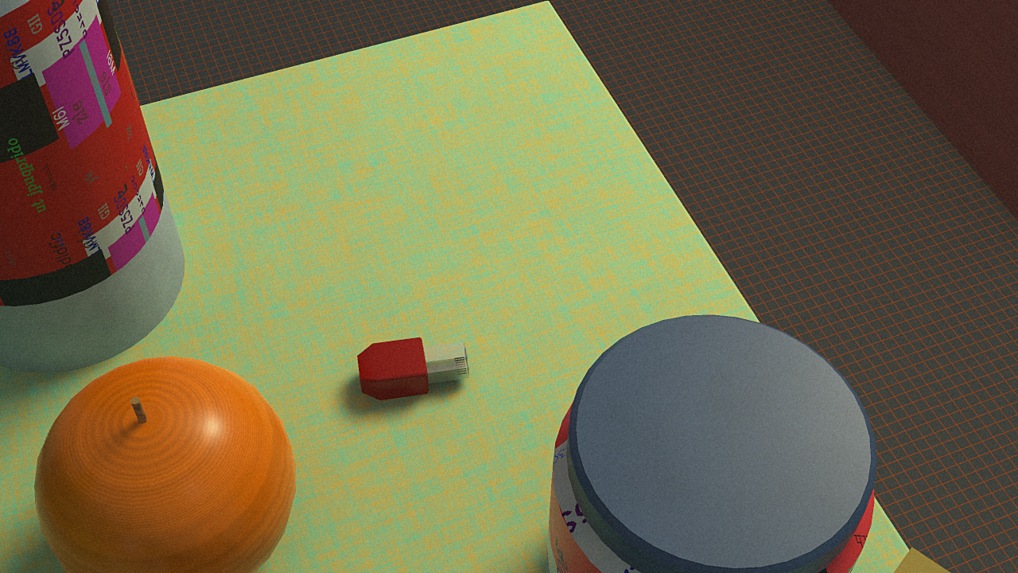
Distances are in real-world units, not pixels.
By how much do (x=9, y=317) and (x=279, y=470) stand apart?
12.4 cm

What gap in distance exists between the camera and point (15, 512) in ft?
1.392

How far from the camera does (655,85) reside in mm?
1883

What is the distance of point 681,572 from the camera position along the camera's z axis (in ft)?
1.023

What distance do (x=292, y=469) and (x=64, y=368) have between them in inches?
4.70

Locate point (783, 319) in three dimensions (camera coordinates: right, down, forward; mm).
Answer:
(351, 42, 1615)

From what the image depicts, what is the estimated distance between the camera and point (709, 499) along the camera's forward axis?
0.321 meters

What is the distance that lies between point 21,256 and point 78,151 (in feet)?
0.142

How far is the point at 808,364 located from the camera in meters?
0.347

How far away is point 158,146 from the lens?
53.0cm

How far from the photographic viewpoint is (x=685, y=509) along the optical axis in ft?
1.046

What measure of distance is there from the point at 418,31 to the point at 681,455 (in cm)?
169.4

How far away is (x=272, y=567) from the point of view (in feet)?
1.353

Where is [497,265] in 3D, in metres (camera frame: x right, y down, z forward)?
(-0.004, -0.008, 0.492)

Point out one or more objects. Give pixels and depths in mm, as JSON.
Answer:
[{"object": "jar", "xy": [711, 457], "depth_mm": 328}]

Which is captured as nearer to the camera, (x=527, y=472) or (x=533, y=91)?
(x=527, y=472)

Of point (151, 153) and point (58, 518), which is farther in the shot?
point (151, 153)

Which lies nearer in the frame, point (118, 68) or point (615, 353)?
point (615, 353)
